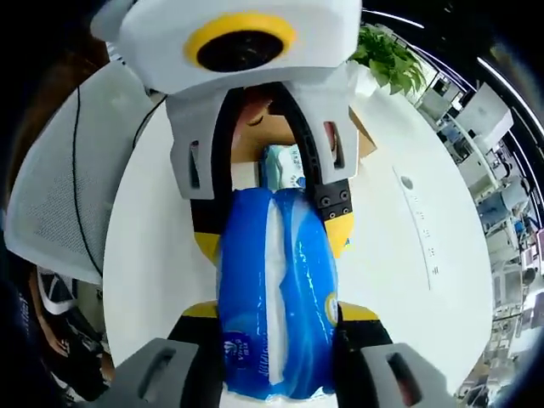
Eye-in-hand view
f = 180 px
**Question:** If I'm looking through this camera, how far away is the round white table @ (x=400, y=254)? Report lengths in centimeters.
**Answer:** 25.6 centimeters from the camera.

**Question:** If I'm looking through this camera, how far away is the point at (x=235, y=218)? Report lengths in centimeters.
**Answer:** 9.9 centimeters from the camera.

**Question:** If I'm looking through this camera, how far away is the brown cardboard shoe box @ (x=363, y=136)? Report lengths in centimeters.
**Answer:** 24.4 centimeters from the camera.

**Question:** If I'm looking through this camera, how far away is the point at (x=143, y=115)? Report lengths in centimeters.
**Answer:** 27.6 centimeters from the camera.

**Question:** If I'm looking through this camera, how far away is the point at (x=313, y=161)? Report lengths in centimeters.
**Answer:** 9.0 centimeters from the camera.

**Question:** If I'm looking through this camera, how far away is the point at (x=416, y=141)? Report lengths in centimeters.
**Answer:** 46.1 centimeters from the camera.

